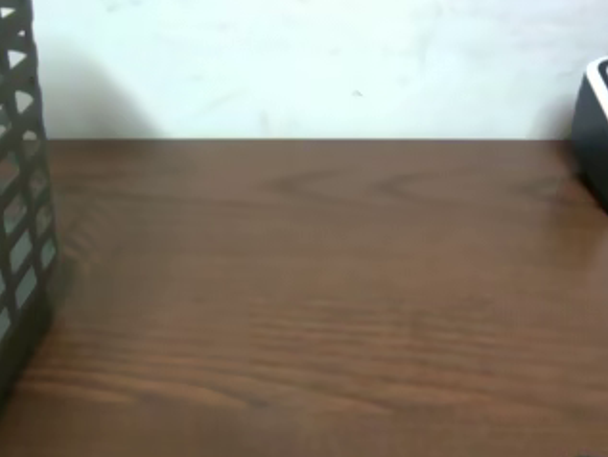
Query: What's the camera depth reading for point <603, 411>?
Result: approx. 32.2cm
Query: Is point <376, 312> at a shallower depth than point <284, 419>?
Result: no
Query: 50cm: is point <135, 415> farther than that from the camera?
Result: no
